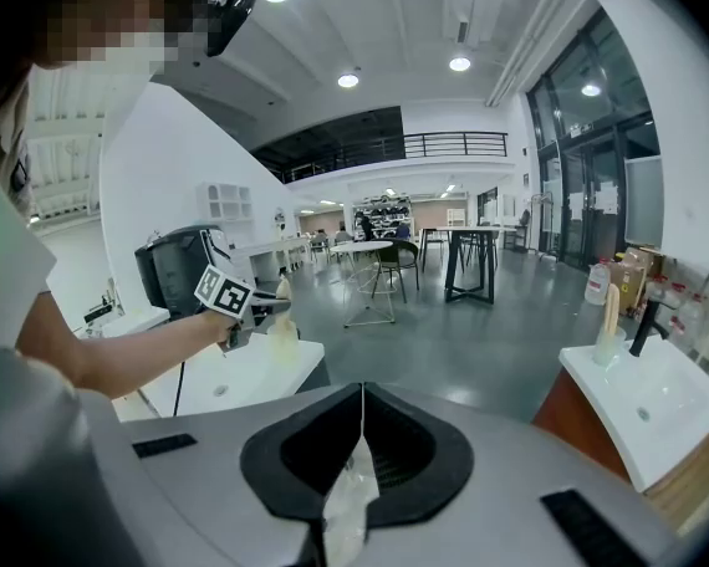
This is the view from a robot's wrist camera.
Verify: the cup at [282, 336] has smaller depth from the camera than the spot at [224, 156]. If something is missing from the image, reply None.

Yes.

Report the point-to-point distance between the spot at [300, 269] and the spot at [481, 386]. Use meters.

4.32 meters.

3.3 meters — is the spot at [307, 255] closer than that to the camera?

No.

